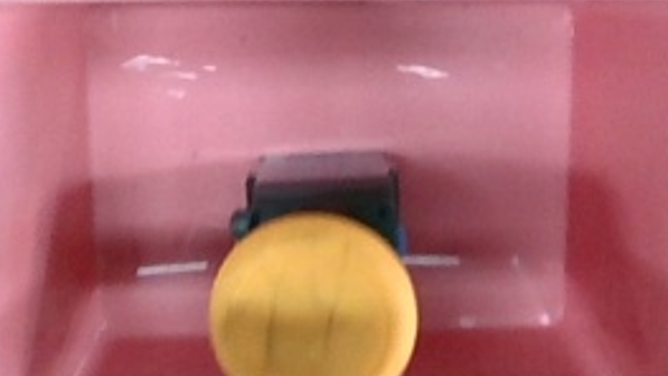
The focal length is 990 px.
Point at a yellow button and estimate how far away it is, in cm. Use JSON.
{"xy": [316, 313], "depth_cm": 17.9}
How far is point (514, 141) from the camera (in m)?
0.266
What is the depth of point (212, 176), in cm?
26.2
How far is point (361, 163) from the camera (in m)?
0.252
